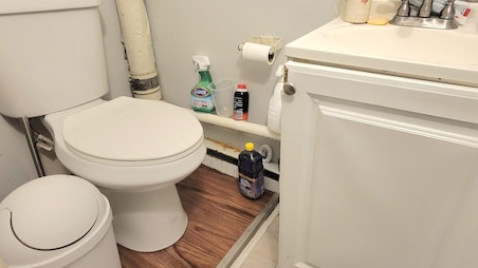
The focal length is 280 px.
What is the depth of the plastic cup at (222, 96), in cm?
126.6
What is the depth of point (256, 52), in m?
1.01
